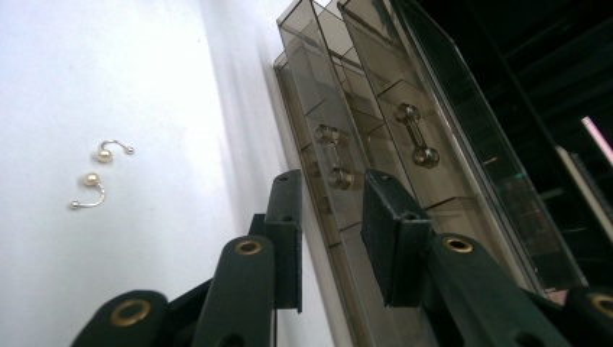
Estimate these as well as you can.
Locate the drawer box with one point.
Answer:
(405, 145)
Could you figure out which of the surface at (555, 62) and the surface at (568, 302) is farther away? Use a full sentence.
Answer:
Comparing the surface at (555, 62) with the surface at (568, 302), the object at greater depth is the surface at (555, 62).
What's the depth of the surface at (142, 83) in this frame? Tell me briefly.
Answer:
The depth of the surface at (142, 83) is 167 millimetres.
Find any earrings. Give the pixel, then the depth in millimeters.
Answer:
(97, 177), 132 millimetres
